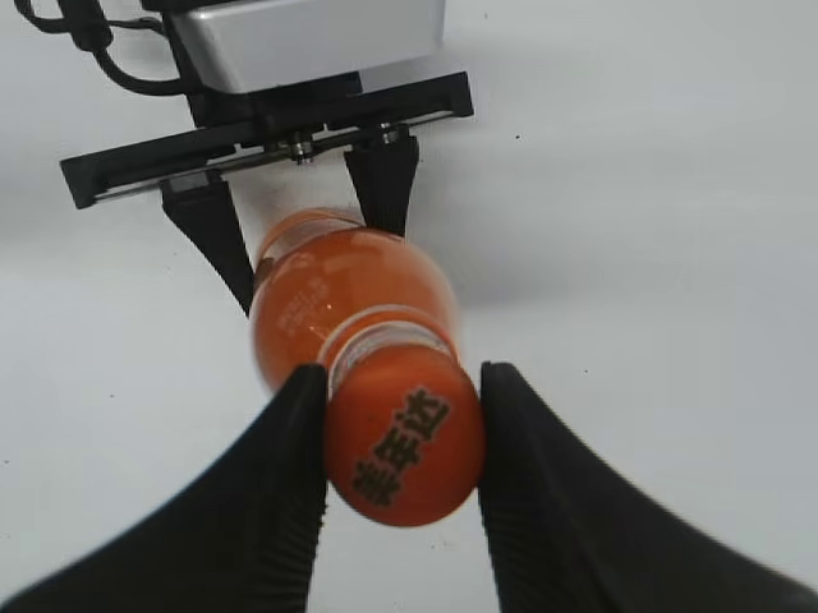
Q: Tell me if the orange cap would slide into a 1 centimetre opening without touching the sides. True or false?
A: false
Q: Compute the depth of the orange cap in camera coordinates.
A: 9.9 centimetres
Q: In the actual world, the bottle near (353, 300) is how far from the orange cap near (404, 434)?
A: 5.4 centimetres
